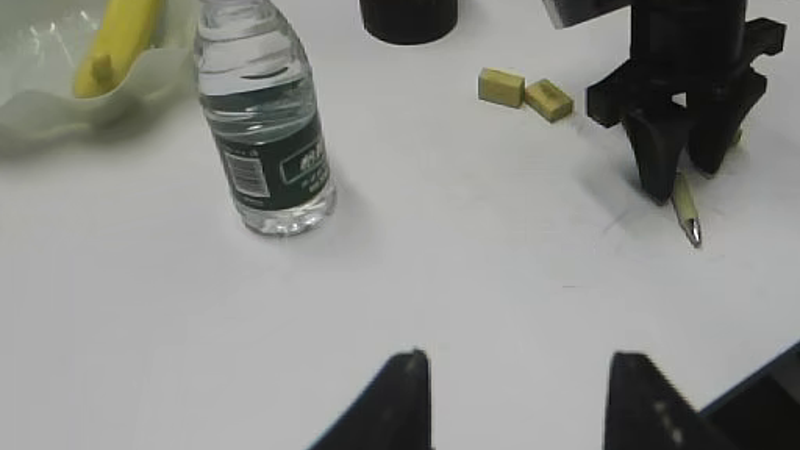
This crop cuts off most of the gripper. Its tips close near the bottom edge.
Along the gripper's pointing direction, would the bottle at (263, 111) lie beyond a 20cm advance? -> yes
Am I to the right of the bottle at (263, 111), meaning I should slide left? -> yes
